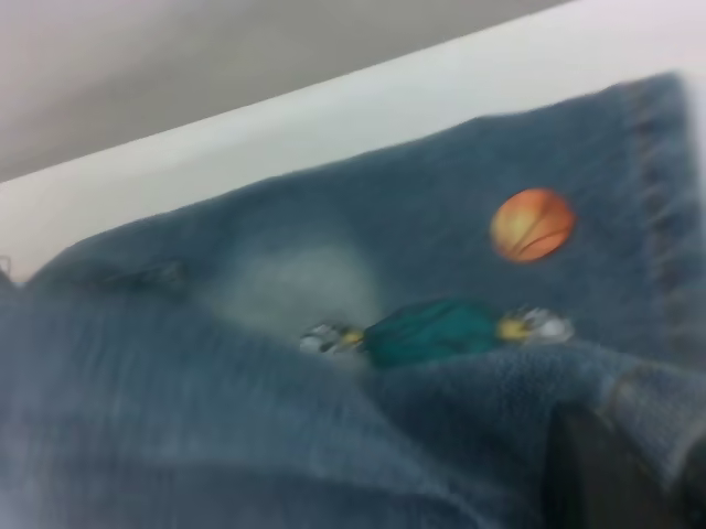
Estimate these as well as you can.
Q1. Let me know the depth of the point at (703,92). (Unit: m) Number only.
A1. 0.268

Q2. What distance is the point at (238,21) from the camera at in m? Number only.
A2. 0.434

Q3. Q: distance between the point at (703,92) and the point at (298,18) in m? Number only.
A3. 0.245

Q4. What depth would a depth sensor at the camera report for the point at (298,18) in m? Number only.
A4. 0.420

